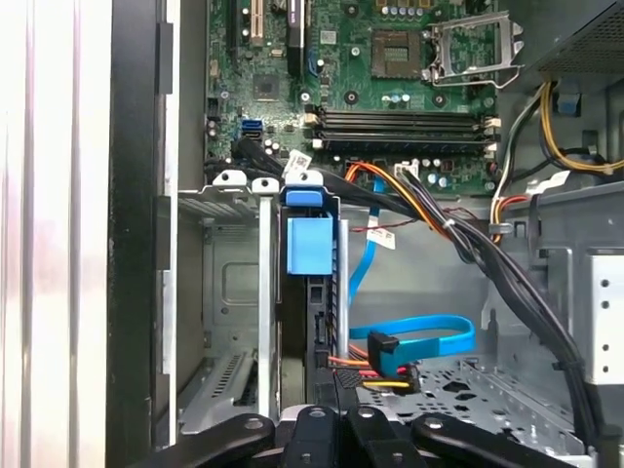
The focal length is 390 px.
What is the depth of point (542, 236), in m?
0.269
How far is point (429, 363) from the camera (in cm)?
33.9
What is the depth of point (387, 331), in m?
0.221
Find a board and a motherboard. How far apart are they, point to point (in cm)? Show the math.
Board: at (250, 83), depth: about 31.9 cm
Motherboard: at (324, 78), depth: about 32.1 cm
Difference across the image: about 6.2 cm
Depth difference = 32.1 - 31.9 = 0.2 cm
Distance = sqrt(difference across the image^2 + depth difference^2) = sqrt(6.2^2 + 0.2^2) = 6.2 cm
